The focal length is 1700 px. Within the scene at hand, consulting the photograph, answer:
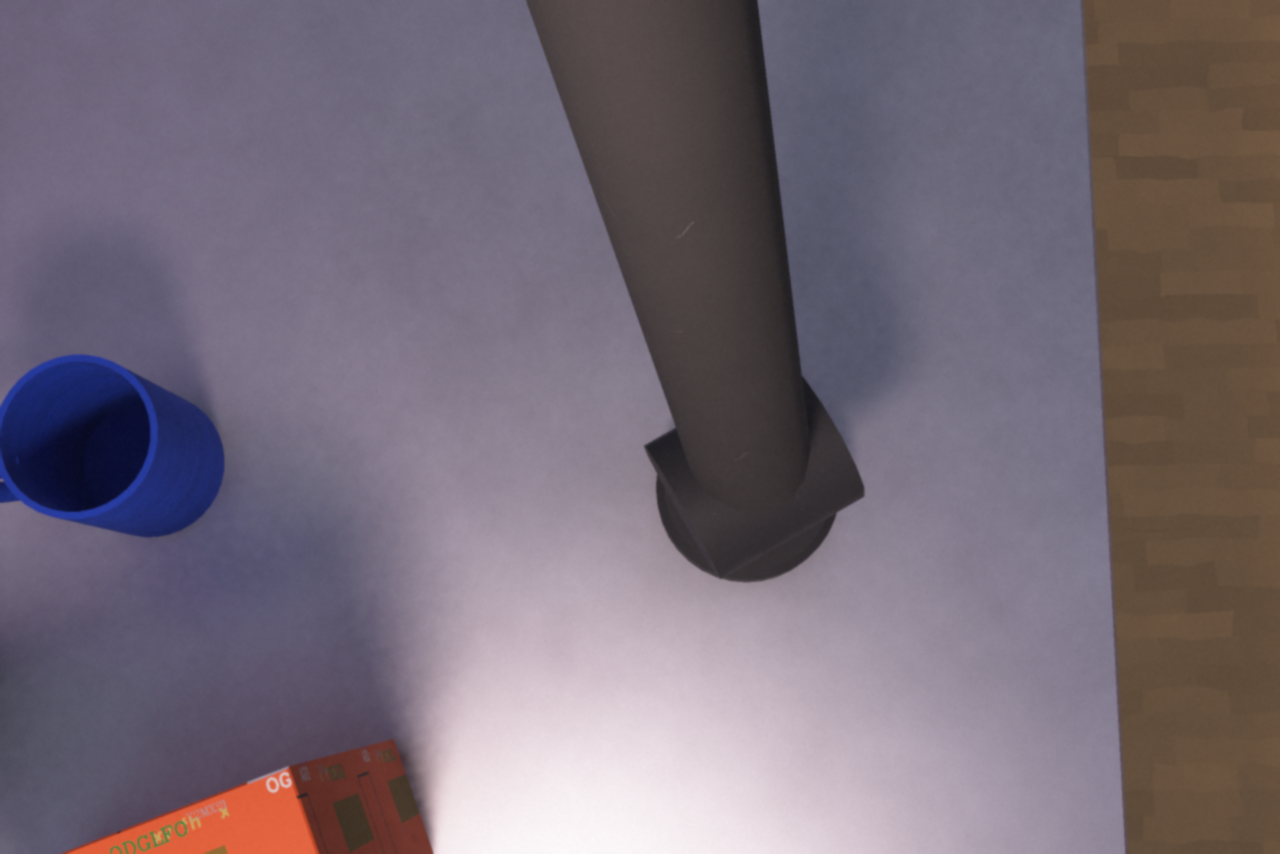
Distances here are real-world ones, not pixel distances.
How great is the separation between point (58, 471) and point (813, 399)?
351mm

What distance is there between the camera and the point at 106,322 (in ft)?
2.715

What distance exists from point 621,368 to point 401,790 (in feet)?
0.730

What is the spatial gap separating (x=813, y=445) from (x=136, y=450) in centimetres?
33.9

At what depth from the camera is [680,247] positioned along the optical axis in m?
0.441

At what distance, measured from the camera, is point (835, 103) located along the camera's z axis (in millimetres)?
833

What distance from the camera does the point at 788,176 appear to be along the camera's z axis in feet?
2.718

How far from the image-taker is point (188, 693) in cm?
80.2

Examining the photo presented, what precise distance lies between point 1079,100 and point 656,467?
299 millimetres

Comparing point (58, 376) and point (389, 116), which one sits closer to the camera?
point (58, 376)

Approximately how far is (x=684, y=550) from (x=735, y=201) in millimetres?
366

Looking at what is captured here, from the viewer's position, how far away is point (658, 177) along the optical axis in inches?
15.86

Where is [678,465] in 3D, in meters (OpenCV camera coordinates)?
(0.016, 0.016, 0.684)

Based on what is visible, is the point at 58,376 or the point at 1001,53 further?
the point at 1001,53

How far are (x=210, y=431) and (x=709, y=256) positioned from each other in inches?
16.60

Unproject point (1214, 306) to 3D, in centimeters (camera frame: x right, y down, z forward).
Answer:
(58.7, -12.3, 173.2)

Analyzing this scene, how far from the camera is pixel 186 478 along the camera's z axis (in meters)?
0.762

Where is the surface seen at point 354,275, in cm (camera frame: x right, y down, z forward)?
(-13.9, -7.4, 82.7)

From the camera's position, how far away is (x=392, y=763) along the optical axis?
0.770m

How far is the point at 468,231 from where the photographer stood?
82.9 cm
